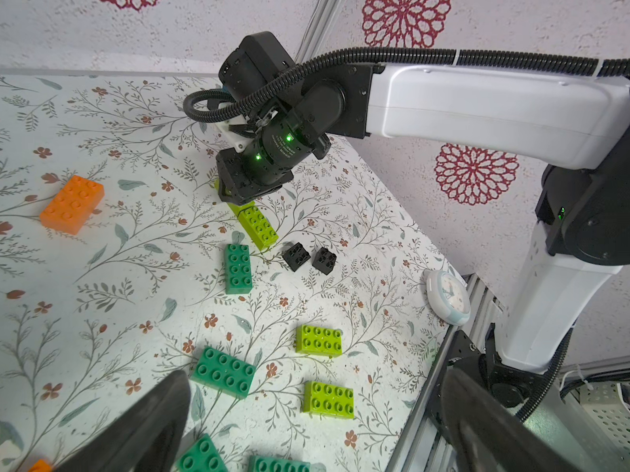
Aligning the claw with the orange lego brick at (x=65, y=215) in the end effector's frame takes 0.284 meters left and 0.031 meters down.
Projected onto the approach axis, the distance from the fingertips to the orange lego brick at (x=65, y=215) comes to 0.210 meters.
